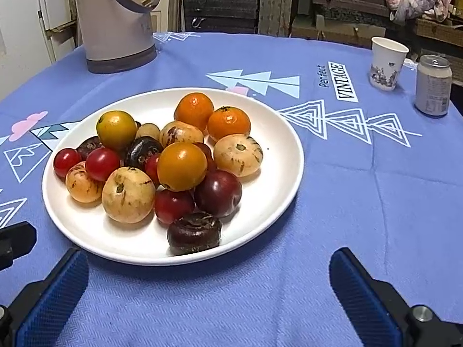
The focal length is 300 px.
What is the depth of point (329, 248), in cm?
22.7
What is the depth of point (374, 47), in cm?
43.2
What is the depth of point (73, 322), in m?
0.184
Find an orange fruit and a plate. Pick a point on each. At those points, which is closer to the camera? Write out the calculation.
Orange fruit: at (227, 120), depth ≈ 30.4 cm
Plate: at (139, 244), depth ≈ 23.2 cm
Compare the depths: 23.2 < 30.4
Closer: plate
